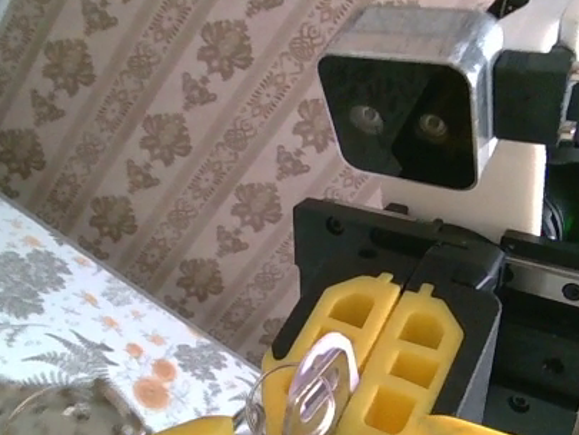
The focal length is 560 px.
### the depth at the spot at [422, 99] (centimeters)? No need to be exact. Answer in a sentence.
The picture puts the spot at [422, 99] at a depth of 13 cm.

### Estimate the camera's range to the spot at [452, 139]. I need it in centimeters. No need to be exact. Answer in a sentence.
From where the picture was taken, the spot at [452, 139] is about 14 cm away.

### The spot at [522, 282] and the spot at [139, 5]: which one is nearer to the camera? Answer in a sentence.
Between the spot at [522, 282] and the spot at [139, 5], the one that comes first in depth is the spot at [522, 282].

### how far apart the spot at [522, 282] and the spot at [452, 139]
I need it in centimeters. No need to be exact. Answer in a sentence.
The Euclidean distance from the spot at [522, 282] to the spot at [452, 139] measures 5 cm.

